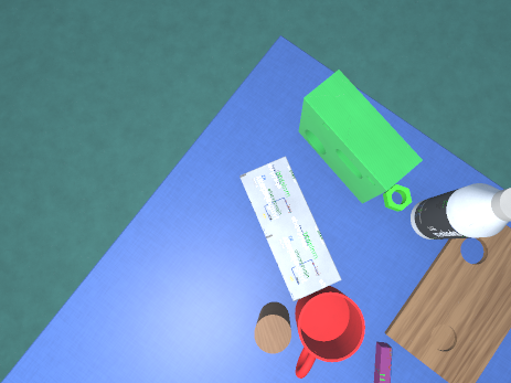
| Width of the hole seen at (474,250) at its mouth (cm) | 3.7 |
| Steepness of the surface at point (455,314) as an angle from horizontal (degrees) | 0 |
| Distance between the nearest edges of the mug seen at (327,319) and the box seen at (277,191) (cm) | 0.5 |
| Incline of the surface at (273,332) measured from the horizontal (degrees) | 0 |
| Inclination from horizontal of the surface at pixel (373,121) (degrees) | 0 |
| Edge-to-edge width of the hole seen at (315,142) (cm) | 4.3 |
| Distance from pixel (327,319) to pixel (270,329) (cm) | 11.3 |
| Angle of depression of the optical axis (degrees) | 80 |
